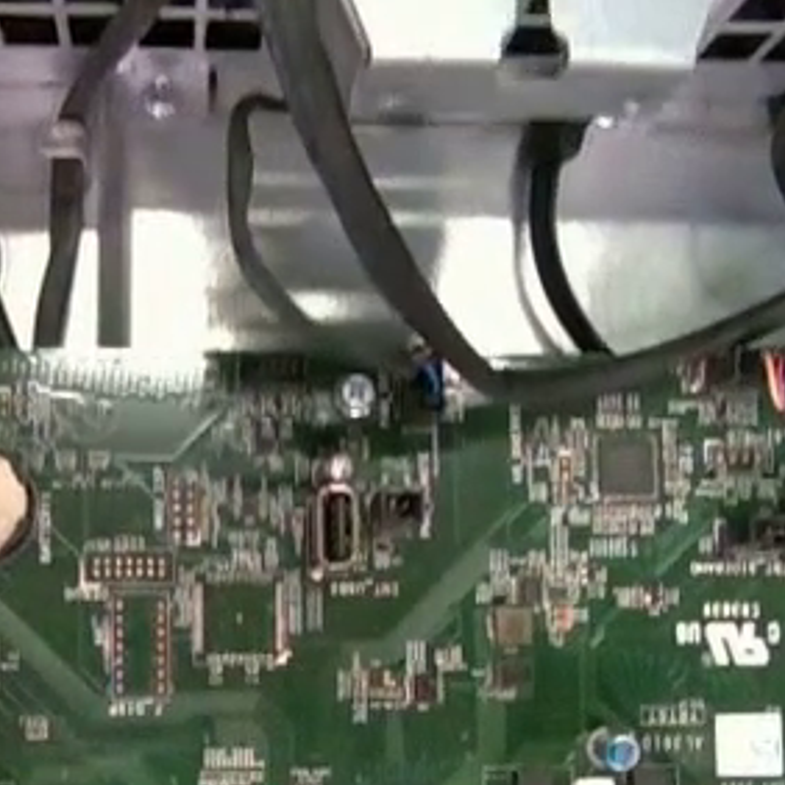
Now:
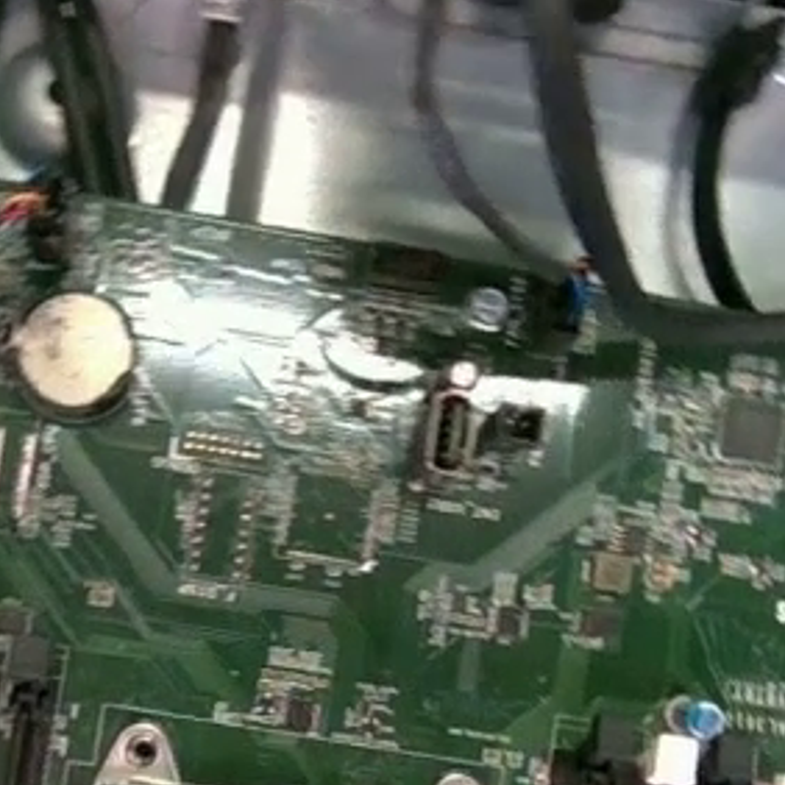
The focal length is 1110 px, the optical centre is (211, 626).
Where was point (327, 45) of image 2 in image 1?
[169, 161]
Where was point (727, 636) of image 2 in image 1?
[633, 664]
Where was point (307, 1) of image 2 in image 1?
[143, 123]
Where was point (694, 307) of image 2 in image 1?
[548, 362]
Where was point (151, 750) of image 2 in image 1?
out of view
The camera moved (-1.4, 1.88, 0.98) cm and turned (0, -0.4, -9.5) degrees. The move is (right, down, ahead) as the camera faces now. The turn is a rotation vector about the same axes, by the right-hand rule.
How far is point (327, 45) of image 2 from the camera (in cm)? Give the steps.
Match in image 1: (169, 161)
Lens distortion: small
With the camera's turn undone = (169, 161) rotated by (0, 0.4, 9.5) degrees = (254, 161)
Shift in y = 161 − 45 = 116 px
Pixels from centre = 161 − 626 = -465 px
Depth = (focal length × move down − pixels from centre × move ahead) / shift = (1110 × 1.88 − (-465) × 0.98) / 116 = (2086.8 − (-455.7)) / 116 = 2542.5 / 116 = 21.9 cm
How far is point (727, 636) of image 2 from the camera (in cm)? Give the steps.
Match in image 1: (633, 664)
Lens distortion: small
With the camera's turn undone = (633, 664) rotated by (0, 0.4, 9.5) degrees = (630, 734)
Shift in y = 734 − 636 = 98 px
Pixels from centre = 734 − 626 = 108 px
Depth = (focal length × move down − pixels from centre × move ahead) / shift = (1110 × 1.88 − 108 × 0.98) / 98 = (2086.8 − 105.84) / 98 = 1980.96 / 98 = 20.2 cm
